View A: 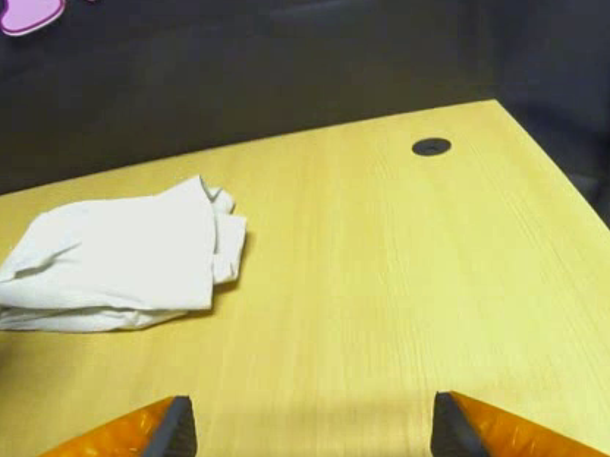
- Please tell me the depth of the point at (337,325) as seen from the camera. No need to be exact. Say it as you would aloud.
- Three hundred ninety-eight millimetres.
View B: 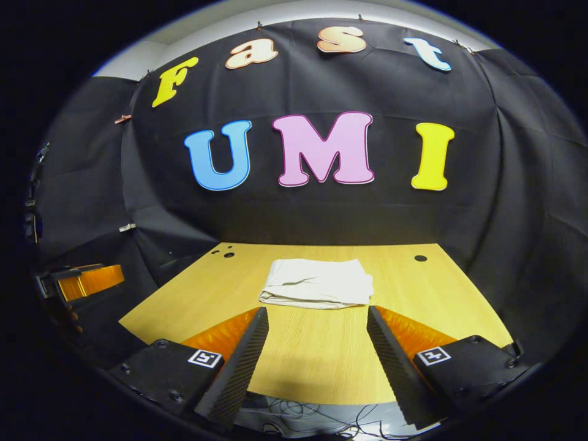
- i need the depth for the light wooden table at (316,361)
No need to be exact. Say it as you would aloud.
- Three hundred fifteen millimetres.
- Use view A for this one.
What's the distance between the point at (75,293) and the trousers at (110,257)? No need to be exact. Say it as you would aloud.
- Sixty-four millimetres.
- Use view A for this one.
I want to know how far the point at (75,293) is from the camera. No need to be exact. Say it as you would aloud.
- Four hundred sixty-five millimetres.
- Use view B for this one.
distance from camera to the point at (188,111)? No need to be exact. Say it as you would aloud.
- Six hundred fourteen millimetres.
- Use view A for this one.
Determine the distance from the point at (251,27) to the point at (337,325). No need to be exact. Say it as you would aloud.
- Four hundred seventy-eight millimetres.
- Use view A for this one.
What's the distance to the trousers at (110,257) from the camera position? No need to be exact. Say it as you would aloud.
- Five hundred one millimetres.
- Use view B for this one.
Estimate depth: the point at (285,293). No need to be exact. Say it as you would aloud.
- Five hundred forty-two millimetres.
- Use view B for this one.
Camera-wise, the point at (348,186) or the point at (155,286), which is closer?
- The point at (348,186).
